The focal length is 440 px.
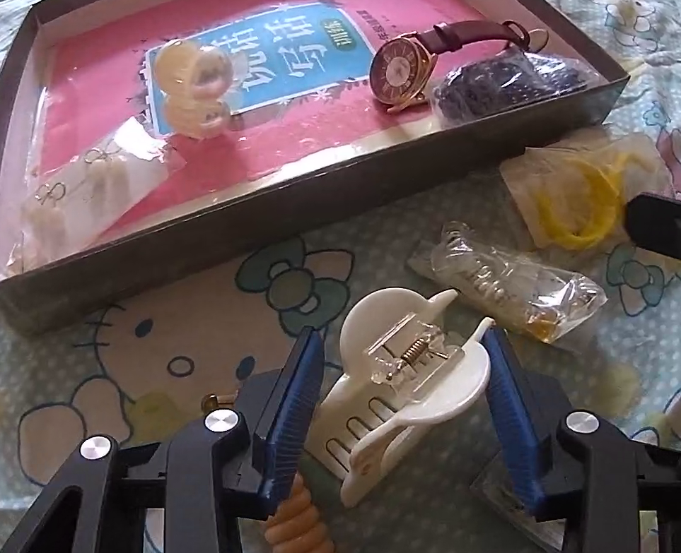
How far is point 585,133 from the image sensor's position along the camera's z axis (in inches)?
7.00

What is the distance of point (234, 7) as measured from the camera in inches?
9.35

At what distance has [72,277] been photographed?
12.4cm

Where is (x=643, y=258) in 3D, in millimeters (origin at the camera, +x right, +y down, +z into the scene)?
(133, -6, 159)

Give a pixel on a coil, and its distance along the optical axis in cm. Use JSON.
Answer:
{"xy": [507, 287], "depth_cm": 13.7}

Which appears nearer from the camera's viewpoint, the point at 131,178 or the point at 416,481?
the point at 416,481

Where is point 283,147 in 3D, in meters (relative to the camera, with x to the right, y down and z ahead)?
(-0.026, -0.056, 0.183)

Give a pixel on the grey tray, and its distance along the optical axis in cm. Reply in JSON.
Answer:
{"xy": [274, 209], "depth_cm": 14.0}

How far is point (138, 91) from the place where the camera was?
0.657 ft

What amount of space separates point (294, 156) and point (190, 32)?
0.425ft

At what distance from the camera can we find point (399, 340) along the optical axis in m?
0.11

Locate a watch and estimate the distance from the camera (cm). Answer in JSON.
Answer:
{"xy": [401, 71], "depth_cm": 17.8}

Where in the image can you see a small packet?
(514, 498)

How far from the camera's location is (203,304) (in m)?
0.15

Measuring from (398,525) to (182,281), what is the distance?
11.2cm

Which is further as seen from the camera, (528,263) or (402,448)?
(528,263)

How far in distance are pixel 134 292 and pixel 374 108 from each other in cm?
13.4

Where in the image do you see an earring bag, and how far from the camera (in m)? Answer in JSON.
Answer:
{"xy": [97, 181], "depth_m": 0.158}

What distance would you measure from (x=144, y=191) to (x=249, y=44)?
0.360ft

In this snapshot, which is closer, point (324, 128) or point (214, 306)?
point (214, 306)

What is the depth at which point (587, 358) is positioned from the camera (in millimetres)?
141

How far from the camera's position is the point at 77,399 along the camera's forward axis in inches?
5.17
